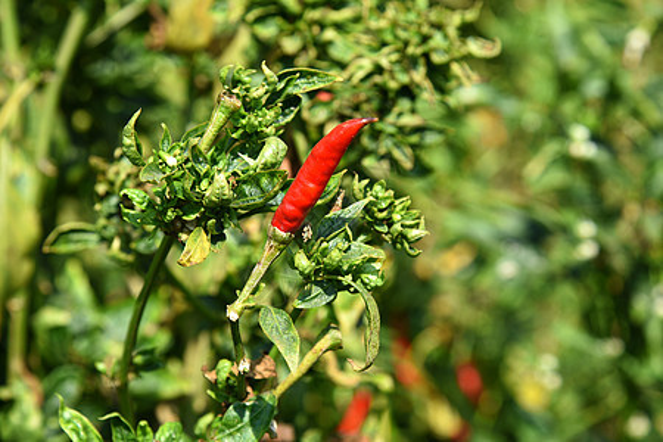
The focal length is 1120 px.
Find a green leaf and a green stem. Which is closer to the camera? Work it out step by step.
Green leaf: pixel (370, 329), depth ≈ 37.4 cm
Green stem: pixel (136, 324), depth ≈ 42.0 cm
Depths: 37.4 < 42.0
Closer: green leaf
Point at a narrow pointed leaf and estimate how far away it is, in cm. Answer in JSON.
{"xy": [71, 239], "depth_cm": 49.2}
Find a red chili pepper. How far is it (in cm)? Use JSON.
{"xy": [316, 174], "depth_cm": 37.4}
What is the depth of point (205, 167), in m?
0.381
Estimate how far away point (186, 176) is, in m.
0.372
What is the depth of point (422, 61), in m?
0.489
